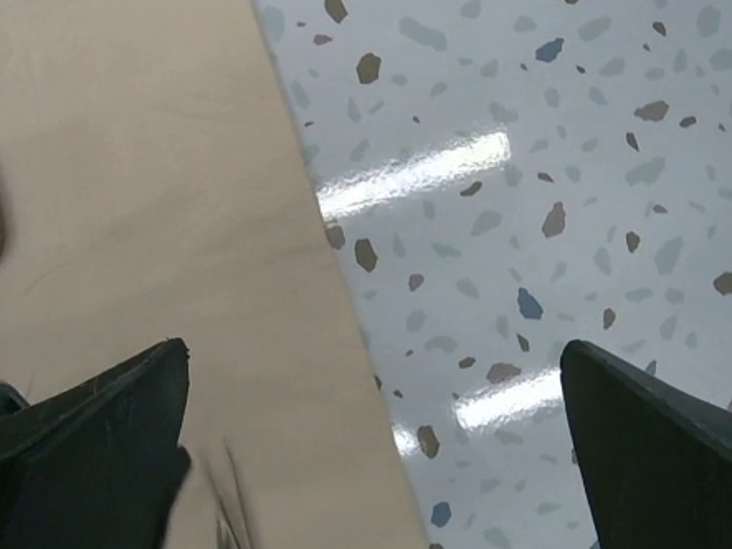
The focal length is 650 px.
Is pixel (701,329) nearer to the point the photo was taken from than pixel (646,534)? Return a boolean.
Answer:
false
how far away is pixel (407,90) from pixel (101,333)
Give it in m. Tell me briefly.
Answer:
The straight-line distance between pixel (101,333) and pixel (407,90) is 0.235 m.
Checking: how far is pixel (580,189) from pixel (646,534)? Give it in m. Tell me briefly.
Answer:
Between pixel (580,189) and pixel (646,534), the distance is 0.314 m.
